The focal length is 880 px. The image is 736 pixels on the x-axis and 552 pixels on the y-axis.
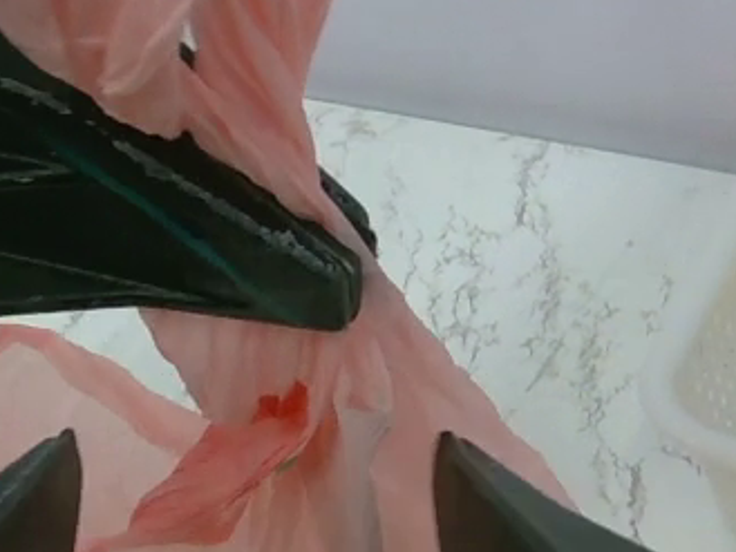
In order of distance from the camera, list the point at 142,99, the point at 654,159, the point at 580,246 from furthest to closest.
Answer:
1. the point at 654,159
2. the point at 580,246
3. the point at 142,99

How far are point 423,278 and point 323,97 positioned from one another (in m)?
0.305

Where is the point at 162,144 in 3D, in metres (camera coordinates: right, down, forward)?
(-0.023, -0.015, 0.098)

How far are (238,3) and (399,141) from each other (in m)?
0.638

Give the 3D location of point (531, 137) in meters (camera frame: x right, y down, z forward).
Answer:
(0.130, -0.111, 0.737)

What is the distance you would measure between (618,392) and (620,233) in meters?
0.139

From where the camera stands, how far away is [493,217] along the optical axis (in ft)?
2.102

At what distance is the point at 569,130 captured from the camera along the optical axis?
2.334 feet

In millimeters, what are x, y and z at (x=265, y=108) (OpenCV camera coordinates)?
(-13, -21, 111)

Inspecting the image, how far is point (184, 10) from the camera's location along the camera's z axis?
10.0cm

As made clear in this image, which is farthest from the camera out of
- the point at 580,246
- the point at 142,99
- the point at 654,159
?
the point at 654,159

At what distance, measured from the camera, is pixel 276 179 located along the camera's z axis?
107 mm

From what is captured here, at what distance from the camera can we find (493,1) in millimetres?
677

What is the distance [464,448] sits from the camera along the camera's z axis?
14.3cm

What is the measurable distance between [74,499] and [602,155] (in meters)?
0.591

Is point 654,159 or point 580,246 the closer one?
point 580,246

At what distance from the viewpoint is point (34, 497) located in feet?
0.372

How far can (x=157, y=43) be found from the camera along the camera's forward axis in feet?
0.317

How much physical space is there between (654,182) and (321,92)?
33.6 cm

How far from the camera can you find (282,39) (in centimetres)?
11.3

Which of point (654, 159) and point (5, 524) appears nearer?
point (5, 524)
